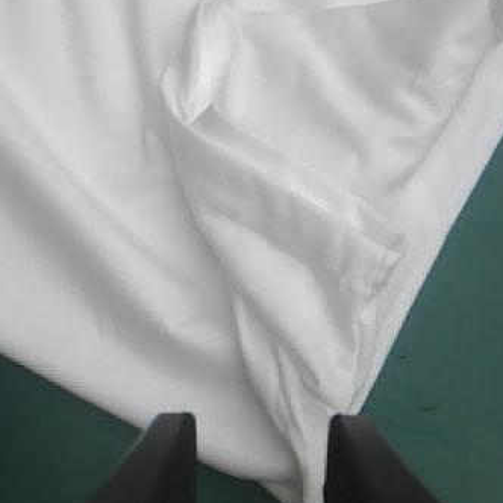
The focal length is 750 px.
Q: Side of the white cloth near (x=174, y=170) with respect to the end effector: left or right?
A: left
Q: From where this photo was taken, how far away is the white cloth near (x=174, y=170)?
A: 31.4 cm
